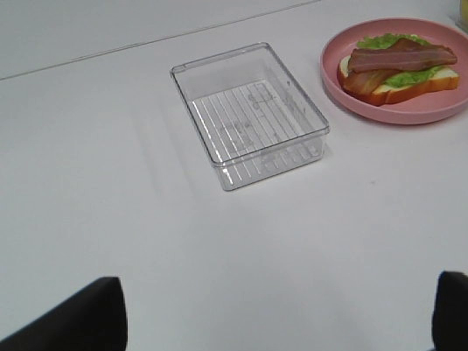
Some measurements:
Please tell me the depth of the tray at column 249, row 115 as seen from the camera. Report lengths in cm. ~55.3 cm
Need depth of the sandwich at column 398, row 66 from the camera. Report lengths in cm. ~54.7 cm
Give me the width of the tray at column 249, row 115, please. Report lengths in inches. ~5.3 in
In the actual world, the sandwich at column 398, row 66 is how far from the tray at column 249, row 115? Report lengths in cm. ~19.8 cm
